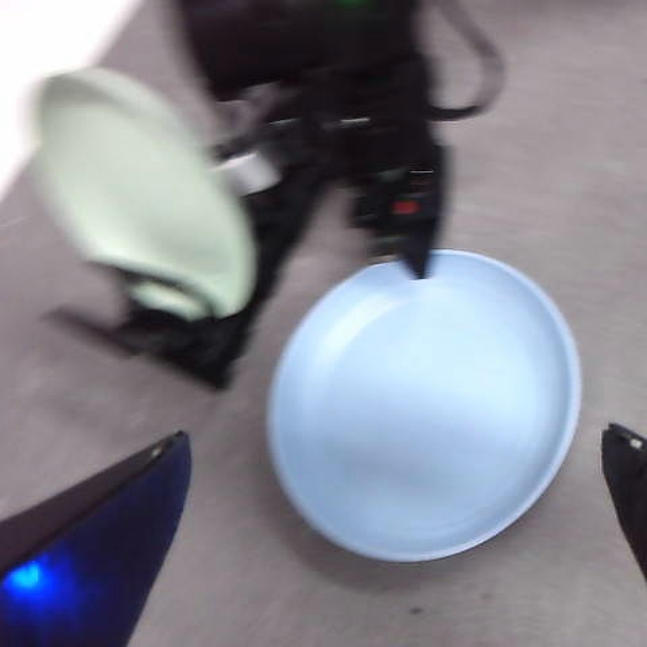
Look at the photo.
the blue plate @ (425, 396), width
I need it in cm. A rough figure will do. About 21 cm
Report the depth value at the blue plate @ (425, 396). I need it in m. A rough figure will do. About 0.41 m
